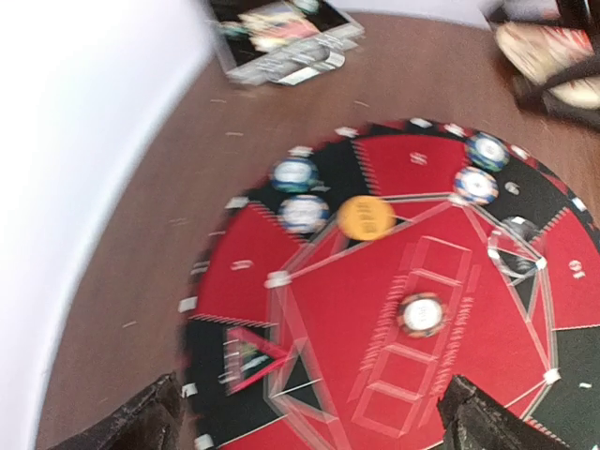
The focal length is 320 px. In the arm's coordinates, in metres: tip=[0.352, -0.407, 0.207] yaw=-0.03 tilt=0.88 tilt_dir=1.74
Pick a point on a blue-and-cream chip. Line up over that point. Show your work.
Blue-and-cream chip: at (303, 213)
Where the gripper would land: (359, 380)
Gap right in the image ≈ -0.051 m
Gap up in the image ≈ 0.166 m
Image right, in the arm's axes = (cos(yaw), sin(yaw)) = (cos(-0.03), sin(-0.03)) = (1.000, -0.030)
Image up, in the arm's axes = (-sin(yaw), cos(yaw)) = (0.030, 1.000)
Move = gap right × image right + gap up × image up = -0.051 × (1.000, -0.030) + 0.166 × (0.030, 1.000) = (-0.046, 0.168) m
New position = tip + move = (0.352, -0.407) + (-0.046, 0.168) = (0.306, -0.239) m
Distance to move = √((-0.046)² + 0.168²) = 0.174 m
Lined up before the move (within 0.02 m)? 0.174 ≥ 0.02, so no
